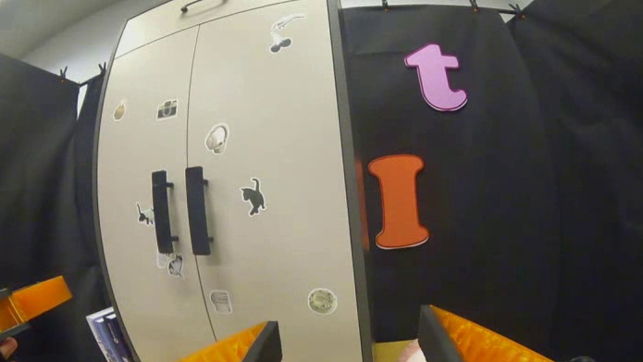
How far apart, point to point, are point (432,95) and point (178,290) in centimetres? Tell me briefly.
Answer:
About 93.0 centimetres apart.
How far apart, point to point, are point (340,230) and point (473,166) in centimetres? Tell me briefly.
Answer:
About 65.0 centimetres apart.
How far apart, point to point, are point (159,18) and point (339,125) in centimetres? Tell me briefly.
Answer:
About 55.0 centimetres apart.
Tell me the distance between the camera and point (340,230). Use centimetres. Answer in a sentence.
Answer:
Its depth is about 40.3 centimetres.
